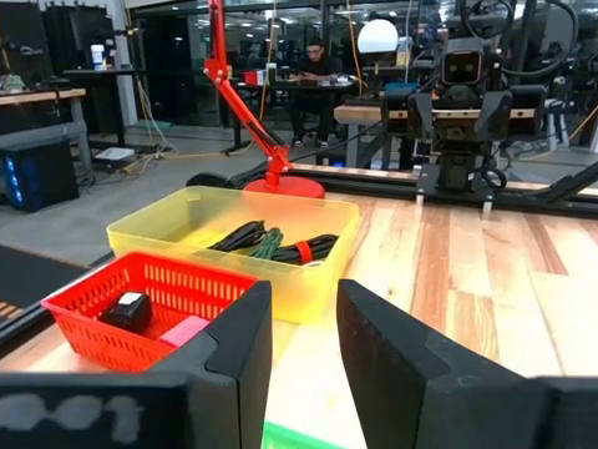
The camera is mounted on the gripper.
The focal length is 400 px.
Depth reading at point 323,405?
1 ft or so.

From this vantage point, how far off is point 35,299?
The depth is 6 ft.

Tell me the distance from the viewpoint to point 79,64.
Point 79,64 sits about 12 ft away.

